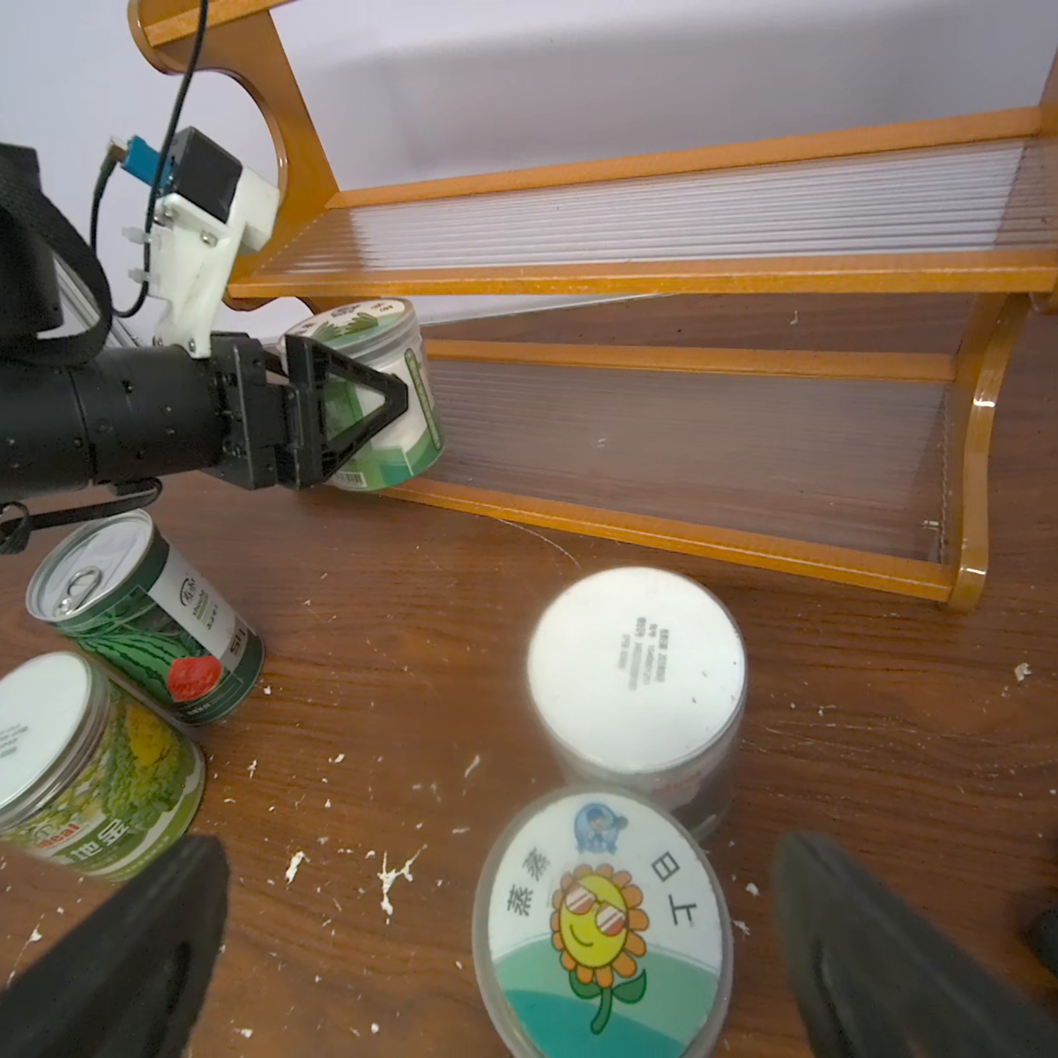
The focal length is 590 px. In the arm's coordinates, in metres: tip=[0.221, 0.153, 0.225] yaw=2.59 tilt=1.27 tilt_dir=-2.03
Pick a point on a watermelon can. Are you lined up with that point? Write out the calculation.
Watermelon can: pixel (150, 623)
Where the gripper would land if lowered straight down: (593, 1018)
Error right in the picture ≈ -0.225 m
Error up in the picture ≈ 0.174 m
Picture right, in the arm's axes = (cos(yaw), sin(yaw)) = (cos(2.59), sin(2.59)) = (-0.852, 0.524)
Picture up, in the arm's axes = (-sin(yaw), cos(yaw)) = (-0.524, -0.852)
Move = error right × picture right + error up × picture up = -0.225 × (-0.852, 0.524) + 0.174 × (-0.524, -0.852) = (0.101, -0.266) m
Target = tip + move = (0.221, 0.153) + (0.101, -0.266) = (0.322, -0.113) m
Length of the move = √(0.101² + (-0.266)²) = 0.285 m
Lined up (within 0.02 m)? 0.285 ≥ 0.02, so no
